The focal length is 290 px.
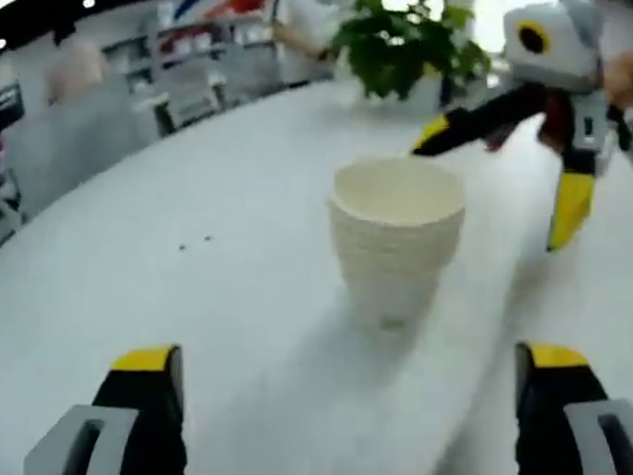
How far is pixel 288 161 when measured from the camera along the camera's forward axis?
47.7cm

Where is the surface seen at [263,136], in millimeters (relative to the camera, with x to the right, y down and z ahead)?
(-118, -218, 610)

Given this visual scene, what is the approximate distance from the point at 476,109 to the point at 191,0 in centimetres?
579.2

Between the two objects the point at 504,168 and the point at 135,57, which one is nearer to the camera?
the point at 504,168

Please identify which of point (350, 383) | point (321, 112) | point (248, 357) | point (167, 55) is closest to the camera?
point (350, 383)

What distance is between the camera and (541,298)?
0.194m

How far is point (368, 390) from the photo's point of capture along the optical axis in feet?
0.558

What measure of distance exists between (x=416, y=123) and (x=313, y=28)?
3.026 ft

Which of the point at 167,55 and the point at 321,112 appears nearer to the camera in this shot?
the point at 321,112

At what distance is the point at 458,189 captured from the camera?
5.47 inches

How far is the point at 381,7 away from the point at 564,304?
2.325ft

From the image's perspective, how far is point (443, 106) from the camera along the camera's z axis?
65.0cm

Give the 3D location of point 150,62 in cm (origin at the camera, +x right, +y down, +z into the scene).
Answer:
(-274.7, -273.0, 354.4)

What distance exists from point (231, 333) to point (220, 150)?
467mm

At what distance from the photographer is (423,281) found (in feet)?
0.481

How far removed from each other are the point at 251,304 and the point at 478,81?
0.649 meters

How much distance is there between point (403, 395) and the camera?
16.2cm

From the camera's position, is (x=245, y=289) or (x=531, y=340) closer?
(x=531, y=340)

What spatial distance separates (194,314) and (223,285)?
0.040 metres

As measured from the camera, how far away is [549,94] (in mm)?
158

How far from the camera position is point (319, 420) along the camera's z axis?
0.516 ft

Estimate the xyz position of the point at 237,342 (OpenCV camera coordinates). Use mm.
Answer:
(-62, 81, 212)

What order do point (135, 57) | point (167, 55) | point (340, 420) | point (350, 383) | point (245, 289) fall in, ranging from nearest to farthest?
1. point (340, 420)
2. point (350, 383)
3. point (245, 289)
4. point (135, 57)
5. point (167, 55)
